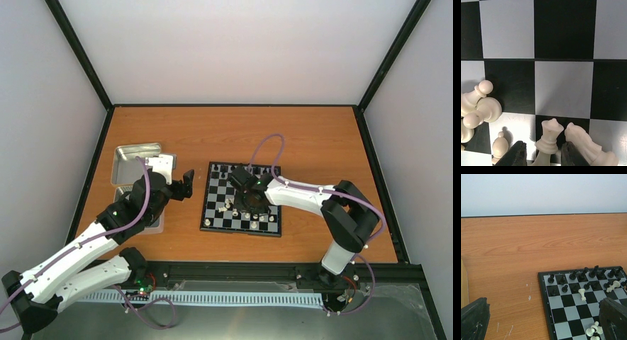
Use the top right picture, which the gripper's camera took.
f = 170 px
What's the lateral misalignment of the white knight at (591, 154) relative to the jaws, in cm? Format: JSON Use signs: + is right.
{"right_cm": 2.3}
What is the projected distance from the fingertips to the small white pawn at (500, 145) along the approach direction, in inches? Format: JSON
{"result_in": 0.2}
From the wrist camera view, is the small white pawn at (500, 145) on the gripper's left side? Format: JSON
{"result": true}
